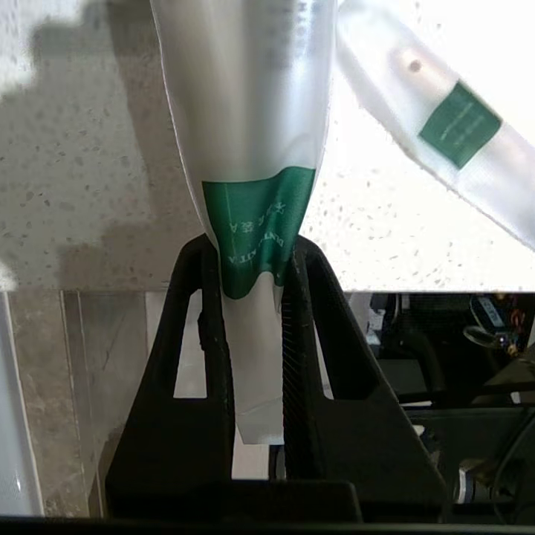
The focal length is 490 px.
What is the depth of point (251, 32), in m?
0.094
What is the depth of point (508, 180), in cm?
22.1
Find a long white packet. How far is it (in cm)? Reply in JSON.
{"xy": [455, 136], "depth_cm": 21.3}
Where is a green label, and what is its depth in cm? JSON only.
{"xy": [256, 209], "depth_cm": 10.9}
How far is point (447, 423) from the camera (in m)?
0.372
